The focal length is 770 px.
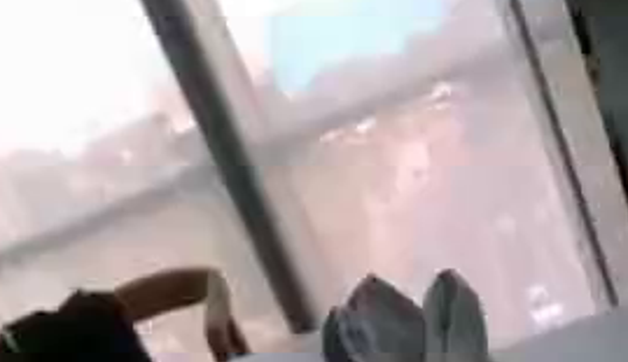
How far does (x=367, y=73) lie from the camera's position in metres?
1.721

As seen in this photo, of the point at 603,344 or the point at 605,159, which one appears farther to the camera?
the point at 605,159

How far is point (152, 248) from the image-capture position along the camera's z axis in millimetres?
1923

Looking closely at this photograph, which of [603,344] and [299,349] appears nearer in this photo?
[603,344]

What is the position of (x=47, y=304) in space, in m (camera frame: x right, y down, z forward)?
(-0.674, 0.318, 1.998)

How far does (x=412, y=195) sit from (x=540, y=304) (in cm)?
39.6

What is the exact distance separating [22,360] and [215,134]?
0.640 meters

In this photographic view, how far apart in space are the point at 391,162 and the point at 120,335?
27.87 inches

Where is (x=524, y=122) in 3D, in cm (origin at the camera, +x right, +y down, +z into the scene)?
(45.7, -12.6, 166.3)

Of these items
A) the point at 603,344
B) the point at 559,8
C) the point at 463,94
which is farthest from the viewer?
the point at 463,94

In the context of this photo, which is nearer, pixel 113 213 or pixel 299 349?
pixel 299 349

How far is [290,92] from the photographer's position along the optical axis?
5.802ft

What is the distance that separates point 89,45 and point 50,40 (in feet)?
0.304

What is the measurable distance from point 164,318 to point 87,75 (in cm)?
60.0

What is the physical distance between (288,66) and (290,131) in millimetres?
145

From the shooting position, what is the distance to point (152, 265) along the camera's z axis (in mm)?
1934

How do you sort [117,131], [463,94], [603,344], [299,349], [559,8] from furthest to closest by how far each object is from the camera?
1. [117,131]
2. [463,94]
3. [559,8]
4. [299,349]
5. [603,344]

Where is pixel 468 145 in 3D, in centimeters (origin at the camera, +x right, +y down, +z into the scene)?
(34.4, -7.6, 170.8)

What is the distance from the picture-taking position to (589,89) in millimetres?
1014

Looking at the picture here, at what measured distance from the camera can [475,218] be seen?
5.708 feet

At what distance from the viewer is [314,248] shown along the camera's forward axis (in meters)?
1.833

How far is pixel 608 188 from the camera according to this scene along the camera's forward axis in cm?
110.7

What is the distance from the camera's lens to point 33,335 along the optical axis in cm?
164.3
